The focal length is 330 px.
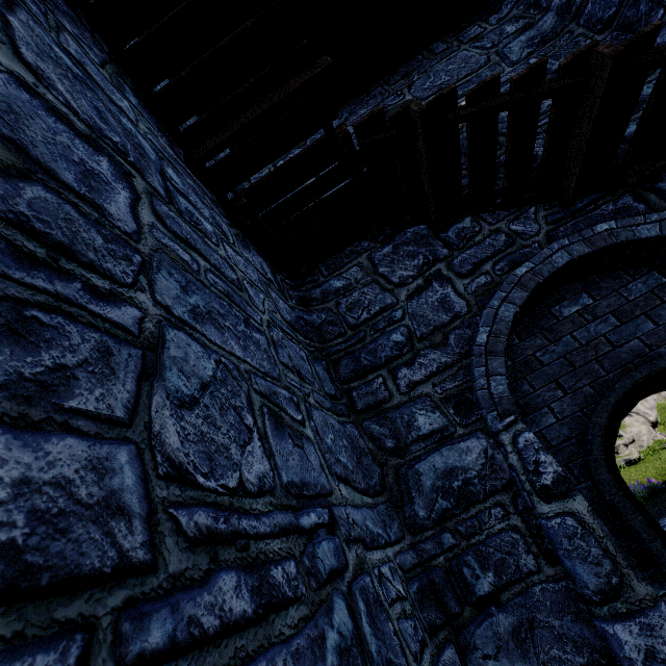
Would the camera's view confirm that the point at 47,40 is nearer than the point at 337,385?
Yes

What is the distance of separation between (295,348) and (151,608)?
270cm

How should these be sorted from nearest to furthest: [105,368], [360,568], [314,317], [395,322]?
[105,368] < [360,568] < [395,322] < [314,317]

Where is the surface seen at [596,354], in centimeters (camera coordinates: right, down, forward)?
(294, 24, 371)

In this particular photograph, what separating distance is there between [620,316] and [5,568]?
5.03 m

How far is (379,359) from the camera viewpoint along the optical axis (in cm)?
411

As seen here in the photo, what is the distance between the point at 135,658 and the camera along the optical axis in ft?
2.49

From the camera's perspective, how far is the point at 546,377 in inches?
149

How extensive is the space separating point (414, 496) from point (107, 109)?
4.13m

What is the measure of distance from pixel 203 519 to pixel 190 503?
7 cm

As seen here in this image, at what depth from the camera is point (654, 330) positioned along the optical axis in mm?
3602

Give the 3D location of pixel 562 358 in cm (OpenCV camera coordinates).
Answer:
(263, 29, 381)

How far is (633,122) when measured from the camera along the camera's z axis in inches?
164

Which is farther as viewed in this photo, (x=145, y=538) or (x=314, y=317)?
(x=314, y=317)

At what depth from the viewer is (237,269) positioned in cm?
315

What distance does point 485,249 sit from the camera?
13.8 ft

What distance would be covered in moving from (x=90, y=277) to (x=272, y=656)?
150 cm

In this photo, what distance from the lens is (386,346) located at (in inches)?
163

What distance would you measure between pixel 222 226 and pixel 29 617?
10.9 feet

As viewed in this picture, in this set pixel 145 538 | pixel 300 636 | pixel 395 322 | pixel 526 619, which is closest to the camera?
pixel 145 538

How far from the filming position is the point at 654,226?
3.49 meters

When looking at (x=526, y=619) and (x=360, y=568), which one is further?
(x=526, y=619)

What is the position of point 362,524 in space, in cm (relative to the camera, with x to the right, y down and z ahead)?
(22, 144, 250)
